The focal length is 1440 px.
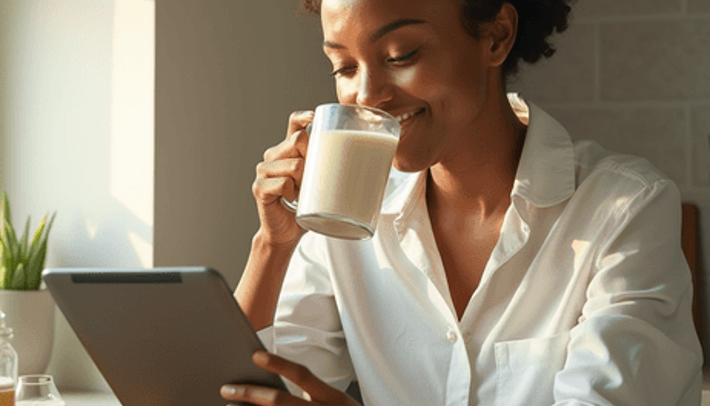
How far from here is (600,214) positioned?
178 cm

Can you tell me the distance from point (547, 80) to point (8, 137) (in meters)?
1.25

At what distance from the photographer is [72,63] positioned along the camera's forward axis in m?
2.54

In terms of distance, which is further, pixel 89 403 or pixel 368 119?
pixel 89 403

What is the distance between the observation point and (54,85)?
256cm

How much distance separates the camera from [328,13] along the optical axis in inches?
71.0

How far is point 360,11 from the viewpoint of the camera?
177 centimetres

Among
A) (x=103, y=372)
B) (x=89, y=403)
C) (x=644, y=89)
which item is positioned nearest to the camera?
(x=103, y=372)

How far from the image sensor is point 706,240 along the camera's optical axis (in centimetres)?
311

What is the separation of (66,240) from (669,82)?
1.37m

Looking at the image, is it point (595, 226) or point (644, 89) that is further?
point (644, 89)

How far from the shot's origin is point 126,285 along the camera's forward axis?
1.30 m

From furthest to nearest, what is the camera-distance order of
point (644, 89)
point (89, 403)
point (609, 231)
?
point (644, 89) → point (89, 403) → point (609, 231)

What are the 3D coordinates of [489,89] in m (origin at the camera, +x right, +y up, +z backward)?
(0.18, 0.15, -1.93)

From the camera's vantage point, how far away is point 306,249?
201 cm

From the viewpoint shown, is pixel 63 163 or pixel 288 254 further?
pixel 63 163

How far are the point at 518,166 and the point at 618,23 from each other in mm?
1377

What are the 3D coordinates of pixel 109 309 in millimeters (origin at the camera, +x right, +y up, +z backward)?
(-227, -99, -1331)

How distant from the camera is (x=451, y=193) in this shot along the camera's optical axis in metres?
2.00

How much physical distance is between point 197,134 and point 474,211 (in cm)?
76

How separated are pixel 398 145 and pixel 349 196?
180 millimetres

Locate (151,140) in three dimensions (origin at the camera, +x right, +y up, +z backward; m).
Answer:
(-0.35, 0.11, -2.46)

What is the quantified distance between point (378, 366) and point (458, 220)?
232mm
